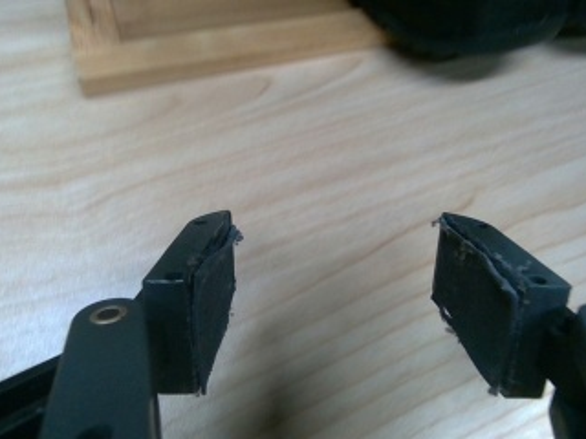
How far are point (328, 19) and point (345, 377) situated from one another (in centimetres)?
17.3

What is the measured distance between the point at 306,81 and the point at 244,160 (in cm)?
5.7

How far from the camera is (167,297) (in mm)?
71

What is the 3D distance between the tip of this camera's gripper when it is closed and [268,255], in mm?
33

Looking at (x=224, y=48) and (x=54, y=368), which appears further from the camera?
(x=224, y=48)

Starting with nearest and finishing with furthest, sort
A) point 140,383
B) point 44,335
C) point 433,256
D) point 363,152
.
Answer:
point 140,383
point 44,335
point 433,256
point 363,152

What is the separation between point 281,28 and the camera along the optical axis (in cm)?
19.4

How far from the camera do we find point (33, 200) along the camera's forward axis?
5.55 inches

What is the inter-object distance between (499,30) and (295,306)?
0.146 m

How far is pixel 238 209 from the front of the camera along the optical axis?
0.147 m

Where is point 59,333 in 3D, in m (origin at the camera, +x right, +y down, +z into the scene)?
(-0.070, 0.034, 0.118)

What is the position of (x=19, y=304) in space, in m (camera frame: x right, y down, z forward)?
(-0.084, 0.026, 0.121)

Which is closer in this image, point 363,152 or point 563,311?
point 563,311

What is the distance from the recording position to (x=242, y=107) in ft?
0.576

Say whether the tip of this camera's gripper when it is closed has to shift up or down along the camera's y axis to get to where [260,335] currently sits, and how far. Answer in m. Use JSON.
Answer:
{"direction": "down", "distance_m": 0.030}

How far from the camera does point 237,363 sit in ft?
0.389

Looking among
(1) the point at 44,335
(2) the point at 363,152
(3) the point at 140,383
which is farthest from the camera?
(2) the point at 363,152

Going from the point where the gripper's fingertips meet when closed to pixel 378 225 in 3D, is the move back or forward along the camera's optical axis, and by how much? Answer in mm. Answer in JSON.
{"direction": "forward", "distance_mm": 36}

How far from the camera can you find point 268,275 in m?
0.134

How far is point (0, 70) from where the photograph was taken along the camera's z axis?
17.3cm

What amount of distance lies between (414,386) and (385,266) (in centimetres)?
4.0

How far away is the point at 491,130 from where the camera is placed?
18.2cm

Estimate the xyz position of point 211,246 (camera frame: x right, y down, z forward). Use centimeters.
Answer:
(-1.7, 0.6, 8.5)

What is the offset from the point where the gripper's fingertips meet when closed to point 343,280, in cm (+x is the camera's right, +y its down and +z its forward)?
(0.6, 1.4, 2.3)

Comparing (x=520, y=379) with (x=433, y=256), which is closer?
(x=520, y=379)

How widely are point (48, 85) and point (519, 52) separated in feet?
0.780

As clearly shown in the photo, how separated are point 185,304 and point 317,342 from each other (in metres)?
0.064
